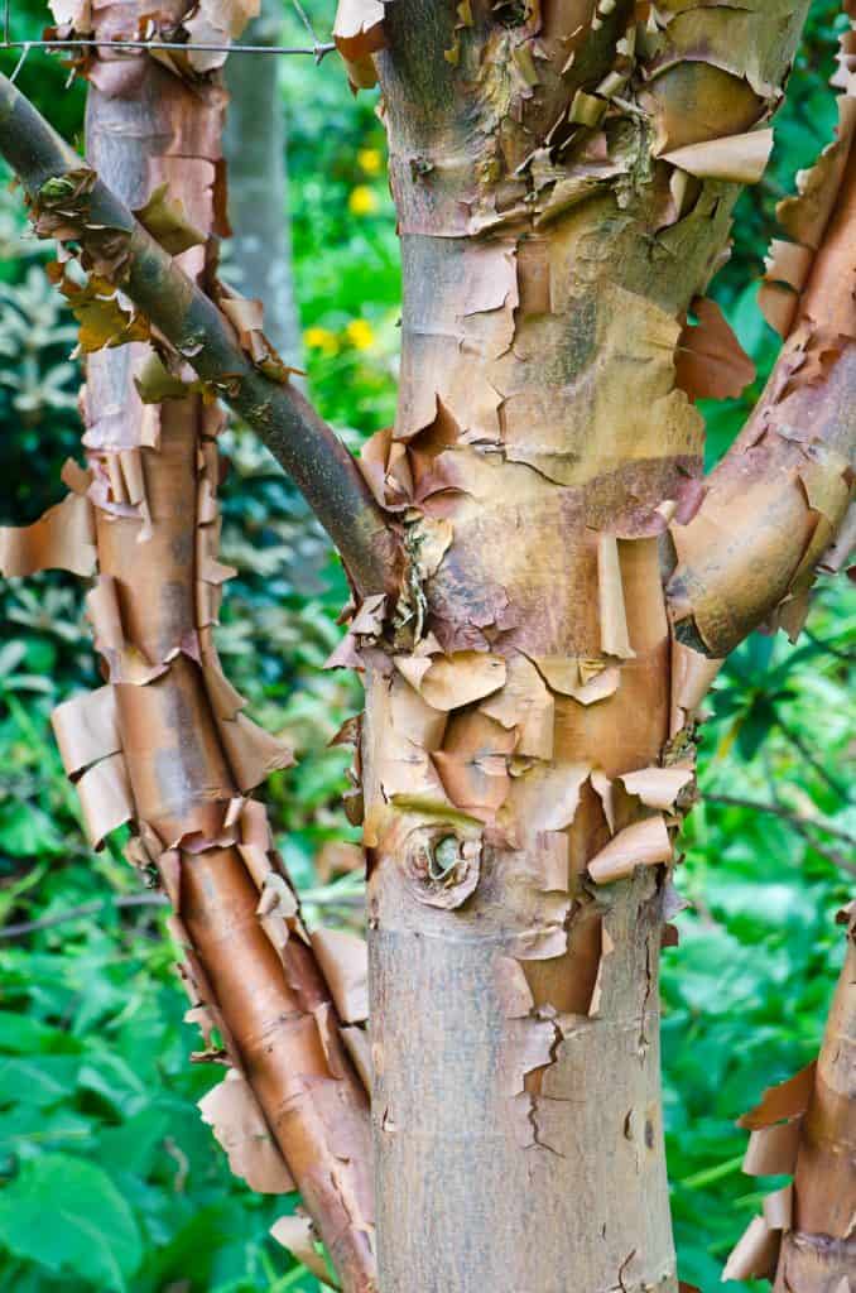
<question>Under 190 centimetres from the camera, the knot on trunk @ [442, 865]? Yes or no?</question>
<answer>yes</answer>
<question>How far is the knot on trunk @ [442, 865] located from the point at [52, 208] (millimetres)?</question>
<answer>approximately 364 millimetres</answer>
